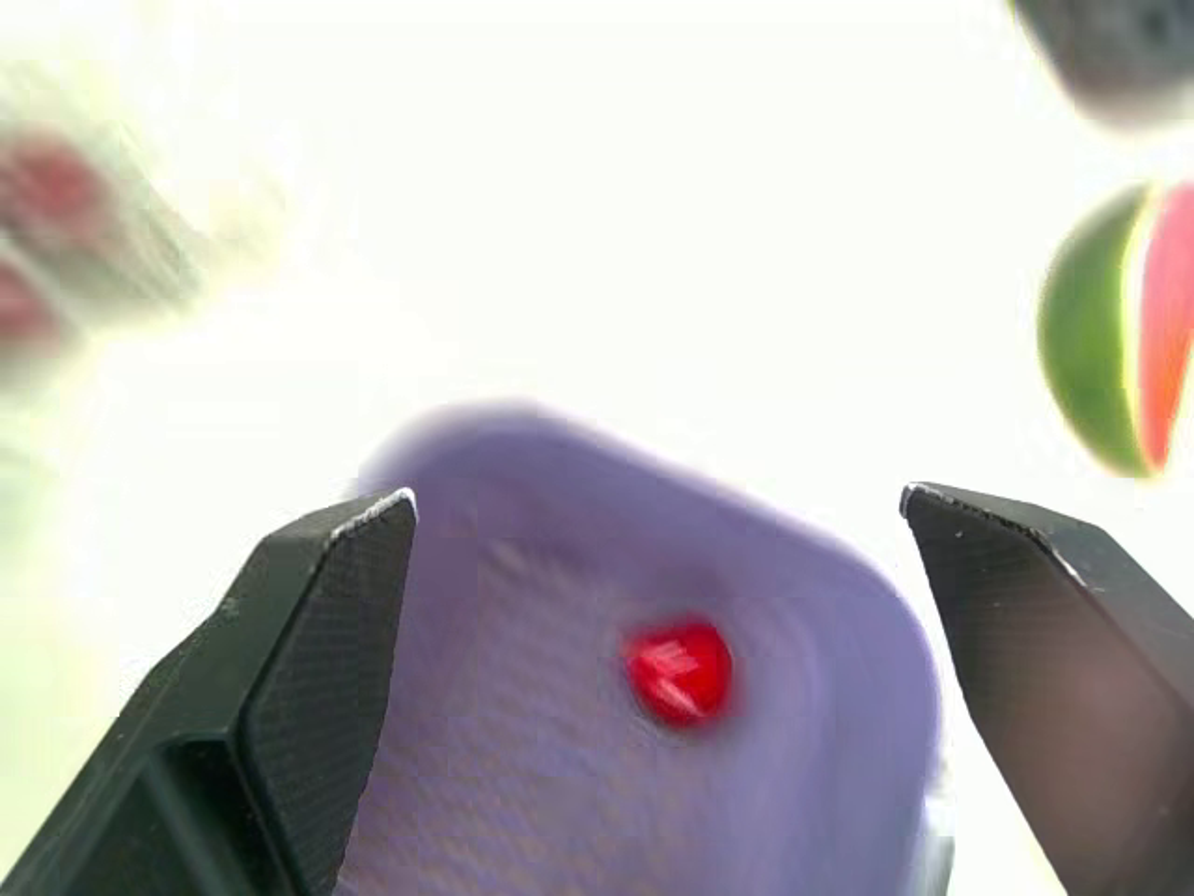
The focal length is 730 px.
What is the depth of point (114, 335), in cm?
22.8
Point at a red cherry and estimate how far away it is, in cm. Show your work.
Position in the image: (678, 663)
Edges: (668, 627), (696, 724)
Size in the image = sqrt((696 - 668)**2 + (724 - 627)**2) = 101 px
True size ~ 2.8 cm
Depth = focal length * true size / size in the image = 730 * 2.8 / 101 = 20.2 cm
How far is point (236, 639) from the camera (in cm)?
6.3
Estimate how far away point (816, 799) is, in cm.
18.6
